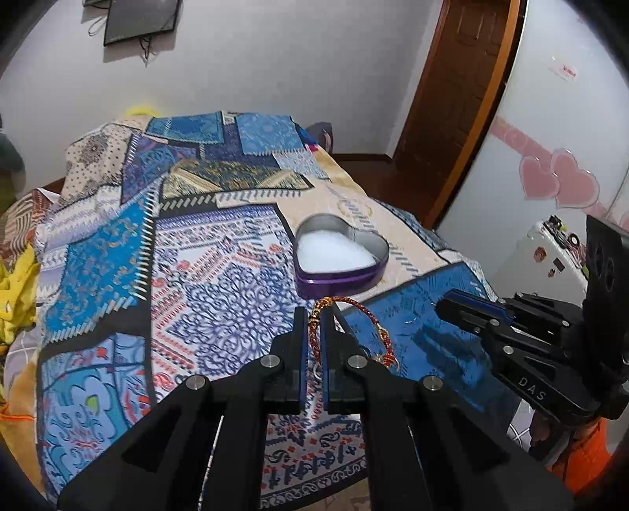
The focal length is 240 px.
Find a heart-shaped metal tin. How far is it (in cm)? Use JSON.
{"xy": [357, 281], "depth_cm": 22.4}
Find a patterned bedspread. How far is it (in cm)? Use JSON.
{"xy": [164, 243], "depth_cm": 24.9}
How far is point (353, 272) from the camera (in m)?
0.22
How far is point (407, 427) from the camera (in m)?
0.05
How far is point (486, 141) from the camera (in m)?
0.86
